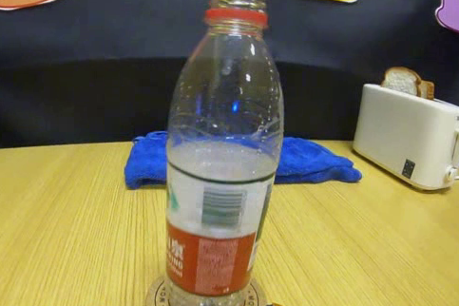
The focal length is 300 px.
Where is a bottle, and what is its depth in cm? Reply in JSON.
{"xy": [227, 103], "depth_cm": 12.3}
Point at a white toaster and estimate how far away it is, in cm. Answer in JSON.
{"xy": [412, 129], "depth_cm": 34.9}
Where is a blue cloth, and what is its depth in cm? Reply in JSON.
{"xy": [312, 164], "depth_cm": 39.6}
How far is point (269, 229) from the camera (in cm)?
30.5
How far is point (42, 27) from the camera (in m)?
0.44
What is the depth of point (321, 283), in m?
0.23
